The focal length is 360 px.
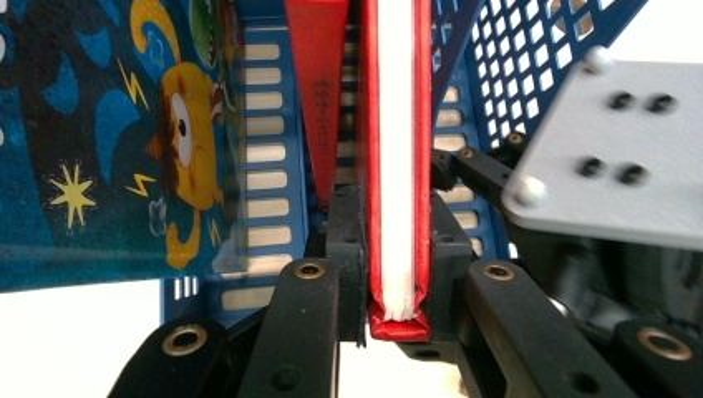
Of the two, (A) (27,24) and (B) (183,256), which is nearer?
(A) (27,24)

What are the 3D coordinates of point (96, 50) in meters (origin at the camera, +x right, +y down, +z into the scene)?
(-0.082, -0.048, 0.116)

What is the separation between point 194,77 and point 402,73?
160 millimetres

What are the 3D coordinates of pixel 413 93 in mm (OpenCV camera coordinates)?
(14, -22, 76)

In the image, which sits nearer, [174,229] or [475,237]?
[174,229]

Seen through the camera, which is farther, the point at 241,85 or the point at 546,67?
the point at 241,85

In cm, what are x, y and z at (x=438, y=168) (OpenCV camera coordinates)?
(4.3, -1.5, 17.4)

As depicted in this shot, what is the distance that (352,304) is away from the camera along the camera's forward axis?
81 mm

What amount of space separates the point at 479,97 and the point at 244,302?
0.879 ft

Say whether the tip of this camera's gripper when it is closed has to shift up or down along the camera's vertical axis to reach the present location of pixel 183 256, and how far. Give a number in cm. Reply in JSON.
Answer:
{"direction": "down", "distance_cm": 2.1}

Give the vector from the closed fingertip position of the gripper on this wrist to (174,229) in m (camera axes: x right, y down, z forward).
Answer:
(-0.090, 0.008, 0.051)

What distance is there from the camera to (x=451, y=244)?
79mm

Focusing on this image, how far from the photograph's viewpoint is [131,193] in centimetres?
13.1

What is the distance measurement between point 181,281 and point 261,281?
71 millimetres

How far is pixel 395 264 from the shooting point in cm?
8.0

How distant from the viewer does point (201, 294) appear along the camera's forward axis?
0.27 metres

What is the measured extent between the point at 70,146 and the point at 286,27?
0.27 meters

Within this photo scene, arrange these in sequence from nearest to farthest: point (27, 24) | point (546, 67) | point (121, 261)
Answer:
1. point (27, 24)
2. point (121, 261)
3. point (546, 67)

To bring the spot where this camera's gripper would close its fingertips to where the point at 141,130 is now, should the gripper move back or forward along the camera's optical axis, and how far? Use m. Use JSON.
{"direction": "forward", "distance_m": 0.028}

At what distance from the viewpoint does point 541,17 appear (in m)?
0.24

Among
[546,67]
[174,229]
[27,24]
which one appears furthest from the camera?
[546,67]

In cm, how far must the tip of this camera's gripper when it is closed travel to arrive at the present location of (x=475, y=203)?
23.0

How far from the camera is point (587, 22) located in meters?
0.21

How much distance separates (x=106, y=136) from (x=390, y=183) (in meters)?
0.10

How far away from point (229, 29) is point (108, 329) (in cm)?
24.8

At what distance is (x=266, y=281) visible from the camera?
0.29 m

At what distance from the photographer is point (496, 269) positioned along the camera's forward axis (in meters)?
0.08
